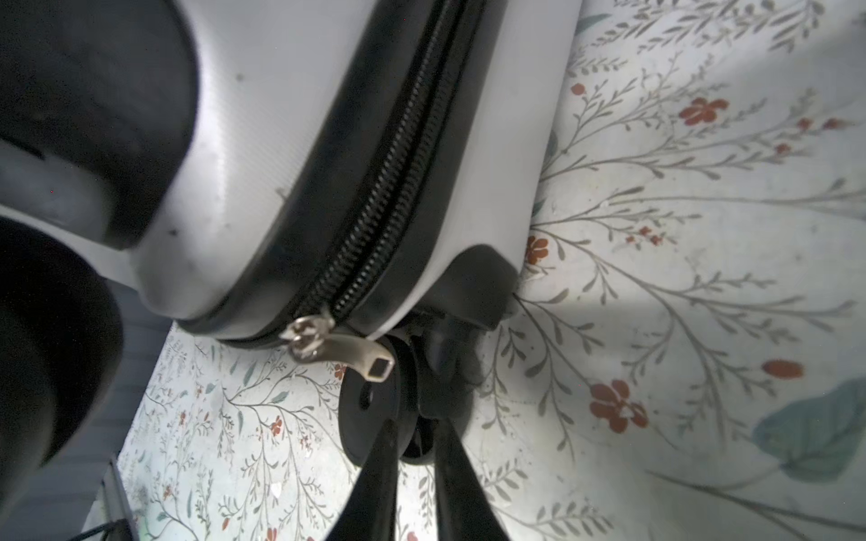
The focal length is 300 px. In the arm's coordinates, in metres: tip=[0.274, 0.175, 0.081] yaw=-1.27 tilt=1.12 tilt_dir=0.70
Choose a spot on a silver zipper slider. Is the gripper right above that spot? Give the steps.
Silver zipper slider: at (314, 346)
Going straight down, the gripper lands at: (507, 439)
Error right in the picture ≈ -0.002 m
Error up in the picture ≈ 0.020 m
Picture right, in the arm's axes = (cos(yaw), sin(yaw)) = (cos(-1.27), sin(-1.27)) = (0.296, -0.955)
Picture up, in the arm's axes = (-sin(yaw), cos(yaw)) = (0.955, 0.296)
Move = error right × picture right + error up × picture up = -0.002 × (0.296, -0.955) + 0.020 × (0.955, 0.296) = (0.019, 0.008) m
Target = tip + move = (0.274, 0.175) + (0.019, 0.008) = (0.293, 0.183) m
Distance to move = √(0.019² + 0.008²) = 0.021 m
Lined up (within 0.02 m)? 0.021 ≥ 0.02, so no
